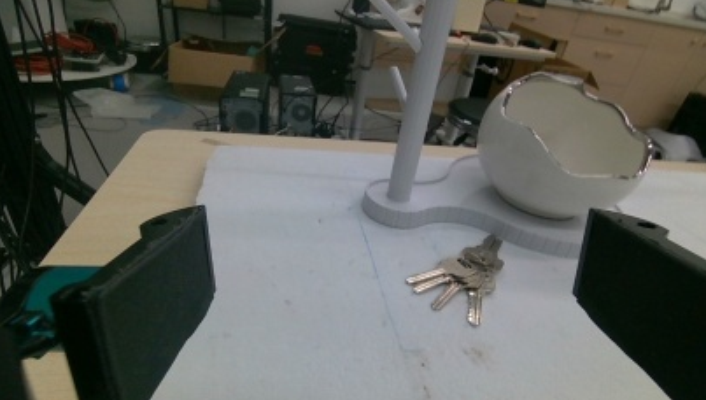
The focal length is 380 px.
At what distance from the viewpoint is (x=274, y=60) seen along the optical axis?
2681 millimetres

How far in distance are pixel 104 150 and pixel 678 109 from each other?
3.398 meters

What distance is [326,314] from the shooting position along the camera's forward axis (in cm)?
22.5

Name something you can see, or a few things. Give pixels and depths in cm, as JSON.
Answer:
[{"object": "keys", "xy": [458, 274], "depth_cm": 26.7}, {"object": "bowl", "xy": [563, 146], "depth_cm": 37.1}]

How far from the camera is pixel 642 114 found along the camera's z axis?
264.2 centimetres

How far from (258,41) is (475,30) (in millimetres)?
1686

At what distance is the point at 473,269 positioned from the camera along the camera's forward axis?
0.274 meters

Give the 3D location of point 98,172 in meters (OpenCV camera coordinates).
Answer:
(-1.052, -0.112, 1.573)

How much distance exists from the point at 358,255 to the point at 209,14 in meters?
2.992

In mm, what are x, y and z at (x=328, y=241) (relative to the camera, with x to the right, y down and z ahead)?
(-18, 31, 285)

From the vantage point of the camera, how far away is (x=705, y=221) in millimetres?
396

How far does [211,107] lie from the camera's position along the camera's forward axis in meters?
2.340

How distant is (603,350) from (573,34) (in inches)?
108.14

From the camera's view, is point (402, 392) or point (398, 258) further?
point (398, 258)

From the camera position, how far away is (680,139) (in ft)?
6.701

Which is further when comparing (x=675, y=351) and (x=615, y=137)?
(x=615, y=137)

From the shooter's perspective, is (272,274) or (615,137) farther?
(615,137)

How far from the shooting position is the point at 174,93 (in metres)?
2.462
